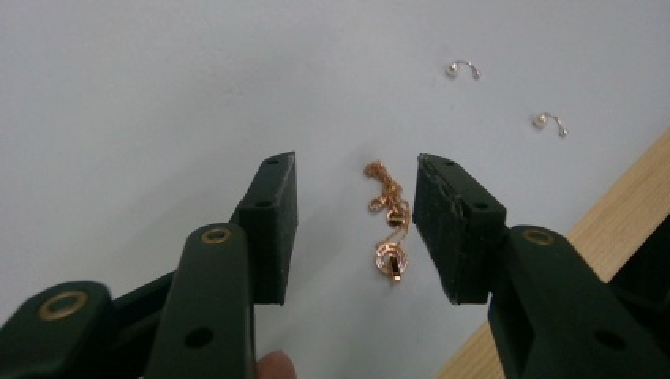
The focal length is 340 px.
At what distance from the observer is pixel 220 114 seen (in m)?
0.148

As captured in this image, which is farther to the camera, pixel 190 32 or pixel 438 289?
pixel 190 32

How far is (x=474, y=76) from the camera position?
16.2cm

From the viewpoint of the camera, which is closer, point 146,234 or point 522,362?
point 522,362

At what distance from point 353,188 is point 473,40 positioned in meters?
0.099

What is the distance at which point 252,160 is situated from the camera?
0.143 m

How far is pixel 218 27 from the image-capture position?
16.2cm

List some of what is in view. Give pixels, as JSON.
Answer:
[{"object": "gold necklace", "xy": [392, 221]}]

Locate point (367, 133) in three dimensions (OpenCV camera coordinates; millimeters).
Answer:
(14, -24, 149)

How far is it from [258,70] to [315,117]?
0.035 m

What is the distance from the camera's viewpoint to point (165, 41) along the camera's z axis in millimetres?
158

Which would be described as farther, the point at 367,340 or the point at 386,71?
the point at 386,71

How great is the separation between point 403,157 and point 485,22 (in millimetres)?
89

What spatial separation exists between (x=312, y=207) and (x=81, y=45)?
0.130 m

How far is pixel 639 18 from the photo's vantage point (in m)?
0.180

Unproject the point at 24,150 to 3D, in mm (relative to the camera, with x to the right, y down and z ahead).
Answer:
(-126, -16, 138)

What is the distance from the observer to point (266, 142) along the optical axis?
0.145m

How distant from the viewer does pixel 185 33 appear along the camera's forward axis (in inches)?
6.29
